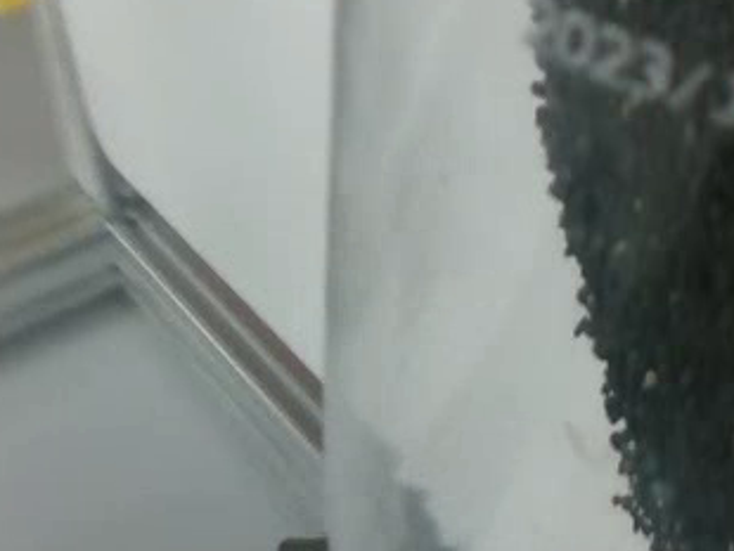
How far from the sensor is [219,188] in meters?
0.630

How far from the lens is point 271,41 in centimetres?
51.4

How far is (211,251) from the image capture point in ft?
2.214

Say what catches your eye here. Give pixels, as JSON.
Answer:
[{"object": "clear plastic jar", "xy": [496, 370]}]

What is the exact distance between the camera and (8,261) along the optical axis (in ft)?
2.965

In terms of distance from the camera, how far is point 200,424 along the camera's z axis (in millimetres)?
857

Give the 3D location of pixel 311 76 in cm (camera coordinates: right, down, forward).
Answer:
(-1.9, -6.9, 49.7)

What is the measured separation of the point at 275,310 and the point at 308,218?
0.087 metres

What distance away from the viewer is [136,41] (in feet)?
2.126

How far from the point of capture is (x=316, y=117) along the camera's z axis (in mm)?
507

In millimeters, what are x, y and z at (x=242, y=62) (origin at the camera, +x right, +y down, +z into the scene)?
(-47, -81, 544)

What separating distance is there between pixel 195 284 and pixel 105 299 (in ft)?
0.300

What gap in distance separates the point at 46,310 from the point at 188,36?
1.275ft

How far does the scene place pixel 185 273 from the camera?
35.50 inches

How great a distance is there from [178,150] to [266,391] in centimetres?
20.5
